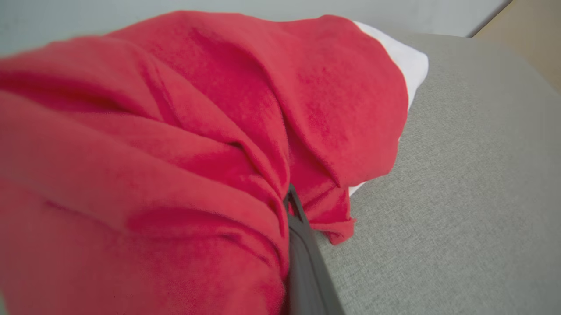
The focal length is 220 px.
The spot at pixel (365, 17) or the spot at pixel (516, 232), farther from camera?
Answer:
The spot at pixel (365, 17)
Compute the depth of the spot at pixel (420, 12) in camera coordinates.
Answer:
Approximately 49.9 centimetres
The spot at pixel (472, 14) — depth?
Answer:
Approximately 54.9 centimetres
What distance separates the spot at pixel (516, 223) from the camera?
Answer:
Approximately 16.3 centimetres
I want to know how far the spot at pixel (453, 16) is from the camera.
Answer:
Approximately 53.8 centimetres
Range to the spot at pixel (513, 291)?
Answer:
Approximately 13.7 centimetres
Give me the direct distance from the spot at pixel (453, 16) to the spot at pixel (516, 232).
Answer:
Approximately 66.1 centimetres
